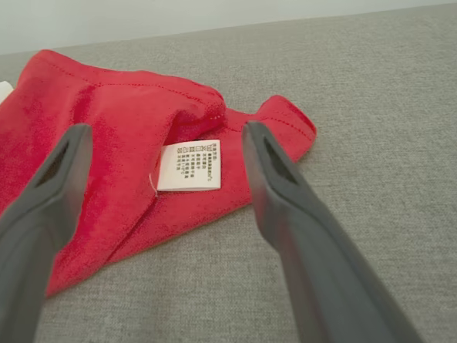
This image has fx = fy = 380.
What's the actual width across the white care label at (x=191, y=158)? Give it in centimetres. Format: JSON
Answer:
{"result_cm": 3.1}
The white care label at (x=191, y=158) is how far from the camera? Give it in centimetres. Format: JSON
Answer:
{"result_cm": 19.7}
